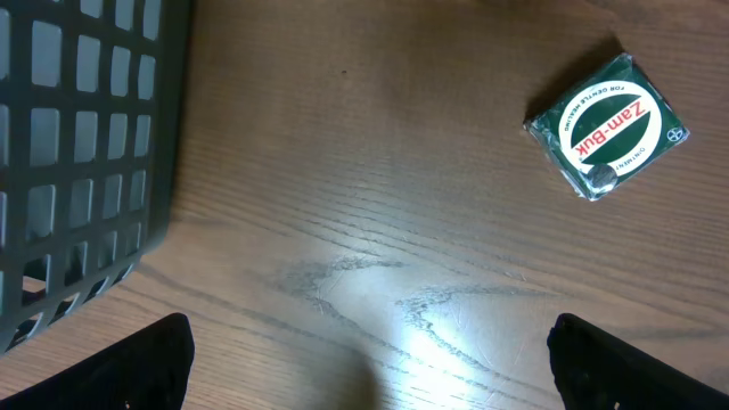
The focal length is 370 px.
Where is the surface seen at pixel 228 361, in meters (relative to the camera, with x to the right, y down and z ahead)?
(-0.120, 0.134, 0.317)

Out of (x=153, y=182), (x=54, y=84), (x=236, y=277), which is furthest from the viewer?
(x=236, y=277)

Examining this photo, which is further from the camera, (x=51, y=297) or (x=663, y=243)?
(x=663, y=243)

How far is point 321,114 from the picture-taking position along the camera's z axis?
0.267m

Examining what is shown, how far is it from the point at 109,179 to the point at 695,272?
374 mm

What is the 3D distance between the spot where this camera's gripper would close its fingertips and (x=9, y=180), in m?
0.165

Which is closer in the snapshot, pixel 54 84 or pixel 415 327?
pixel 54 84

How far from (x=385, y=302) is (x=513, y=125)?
0.513 feet

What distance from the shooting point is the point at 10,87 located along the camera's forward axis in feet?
0.478

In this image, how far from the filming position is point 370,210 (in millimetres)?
273

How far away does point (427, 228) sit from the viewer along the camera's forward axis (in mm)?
268

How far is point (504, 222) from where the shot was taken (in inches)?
10.16

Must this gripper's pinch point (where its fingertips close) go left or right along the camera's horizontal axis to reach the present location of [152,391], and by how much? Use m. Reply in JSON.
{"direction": "left", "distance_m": 0.047}

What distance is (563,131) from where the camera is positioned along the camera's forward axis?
21.9 cm

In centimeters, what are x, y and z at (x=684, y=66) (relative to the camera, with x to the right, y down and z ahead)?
(19.4, -8.5, 22.4)

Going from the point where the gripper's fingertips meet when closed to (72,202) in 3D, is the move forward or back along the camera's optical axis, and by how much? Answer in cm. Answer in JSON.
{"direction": "forward", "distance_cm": 9.3}

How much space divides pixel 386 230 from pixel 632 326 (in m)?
0.184

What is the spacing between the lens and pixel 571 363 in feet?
0.281

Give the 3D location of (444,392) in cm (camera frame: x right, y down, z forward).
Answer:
(6.0, 14.5, 28.7)

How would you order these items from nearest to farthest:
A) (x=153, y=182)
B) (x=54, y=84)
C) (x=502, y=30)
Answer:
(x=54, y=84)
(x=502, y=30)
(x=153, y=182)

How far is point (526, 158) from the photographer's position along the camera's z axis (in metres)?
0.248

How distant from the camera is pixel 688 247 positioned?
0.240m

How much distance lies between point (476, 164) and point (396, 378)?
0.177m

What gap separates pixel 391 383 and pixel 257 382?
11.5 cm

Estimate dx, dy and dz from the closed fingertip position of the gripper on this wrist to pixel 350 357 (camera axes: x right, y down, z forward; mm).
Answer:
(-13, 87, 200)

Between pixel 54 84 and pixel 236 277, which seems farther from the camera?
pixel 236 277

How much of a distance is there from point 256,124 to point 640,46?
26.0cm
